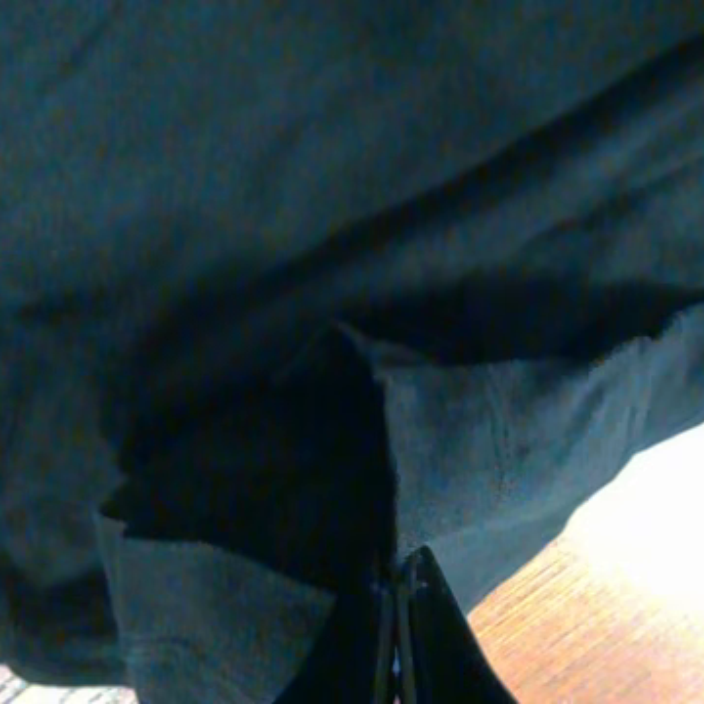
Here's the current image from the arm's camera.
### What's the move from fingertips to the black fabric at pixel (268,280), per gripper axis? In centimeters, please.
left 3.4 centimeters, up 1.7 centimeters, forward 8.5 centimeters

